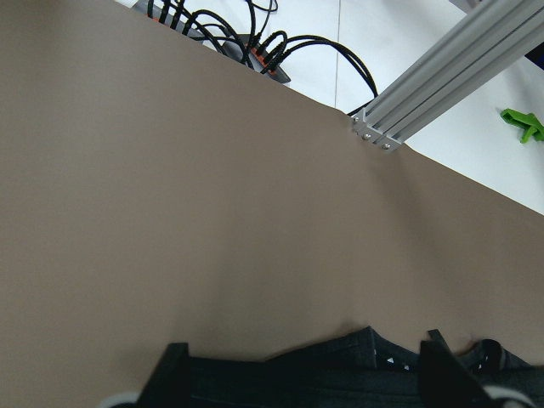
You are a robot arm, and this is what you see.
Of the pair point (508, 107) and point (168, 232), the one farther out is point (508, 107).
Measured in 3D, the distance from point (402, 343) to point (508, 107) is 30.6 in.
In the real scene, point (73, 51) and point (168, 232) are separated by 7.8 in, point to point.
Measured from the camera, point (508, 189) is 29.0 in away.
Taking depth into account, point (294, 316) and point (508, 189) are 22.8 in apart.
